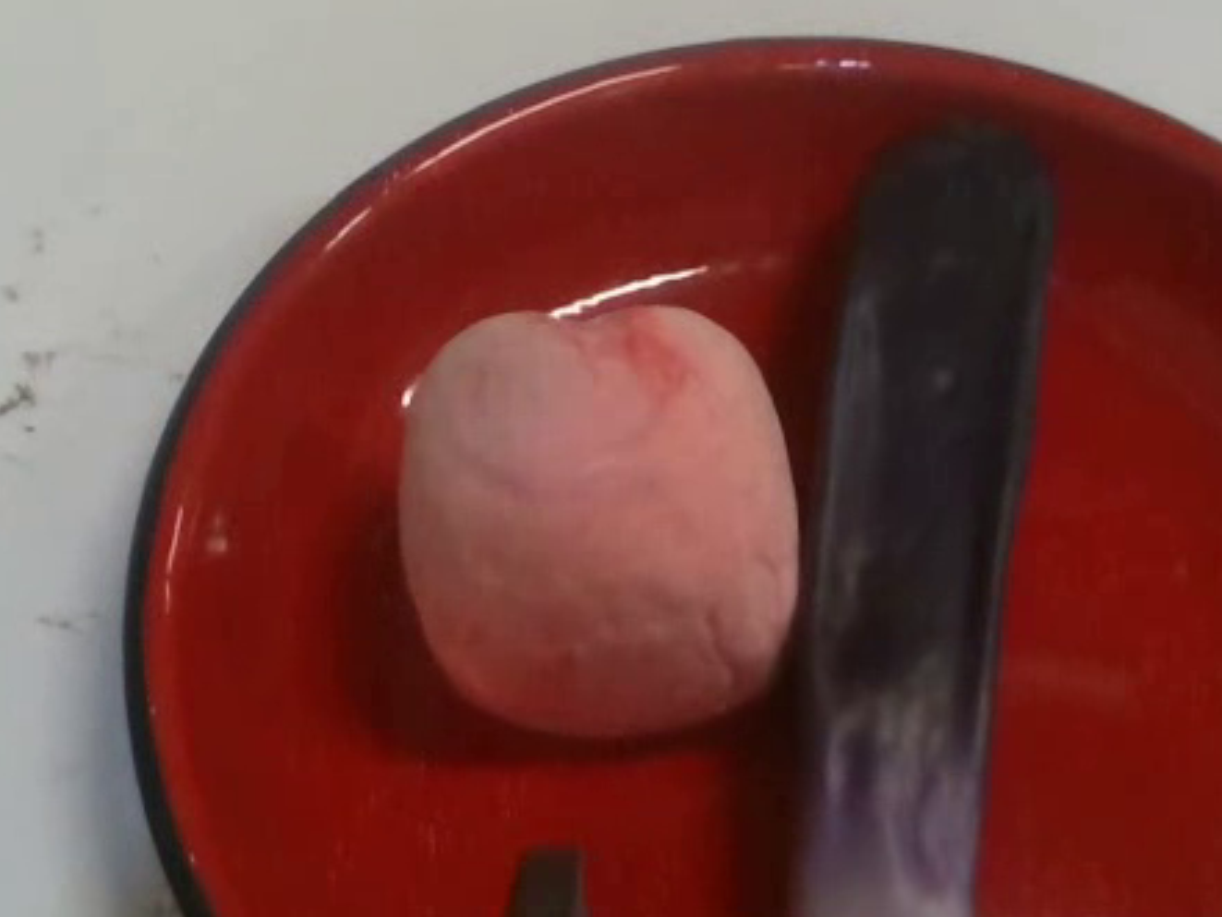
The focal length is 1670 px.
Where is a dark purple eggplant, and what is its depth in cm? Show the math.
Pixel: (943, 319)
Endpoints: (807, 631), (997, 652)
Apparent size = √((997 - 807)² + (652 - 631)²) = 191 px
Actual size ≈ 3.1 cm
Depth = focal length · actual size / apparent size = 1670 · 3.1 / 191 = 27.1 cm
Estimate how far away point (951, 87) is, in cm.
33.4
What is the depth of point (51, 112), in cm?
36.0
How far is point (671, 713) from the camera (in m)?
0.280
